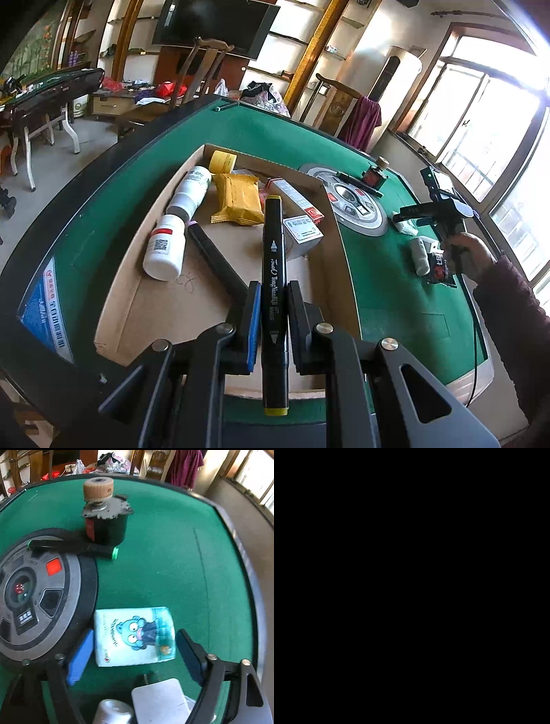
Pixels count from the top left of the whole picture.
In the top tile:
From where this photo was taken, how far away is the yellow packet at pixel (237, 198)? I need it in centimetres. Depth: 23.1 cm.
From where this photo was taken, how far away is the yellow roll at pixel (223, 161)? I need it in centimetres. Depth: 27.1 cm.
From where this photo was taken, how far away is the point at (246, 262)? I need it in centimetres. Depth: 21.4 cm.
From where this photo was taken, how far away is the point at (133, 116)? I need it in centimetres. Depth: 89.3 cm.
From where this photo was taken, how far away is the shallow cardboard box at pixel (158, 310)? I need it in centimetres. Depth: 14.7 cm.
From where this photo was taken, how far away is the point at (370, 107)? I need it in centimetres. Depth: 108.8 cm.
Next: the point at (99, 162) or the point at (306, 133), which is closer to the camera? That would be the point at (99, 162).
